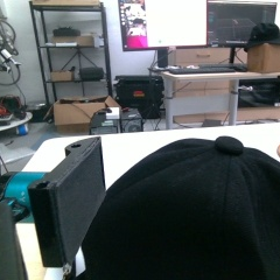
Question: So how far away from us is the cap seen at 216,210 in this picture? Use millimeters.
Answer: Roughly 108 mm.

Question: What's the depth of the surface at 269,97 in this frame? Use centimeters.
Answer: Roughly 271.8 cm.

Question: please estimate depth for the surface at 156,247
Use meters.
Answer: Roughly 0.119 m.

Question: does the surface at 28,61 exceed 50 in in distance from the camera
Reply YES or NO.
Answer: YES.

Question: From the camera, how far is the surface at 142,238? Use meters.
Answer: Roughly 0.123 m.

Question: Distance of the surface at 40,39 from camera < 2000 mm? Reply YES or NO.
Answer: NO.

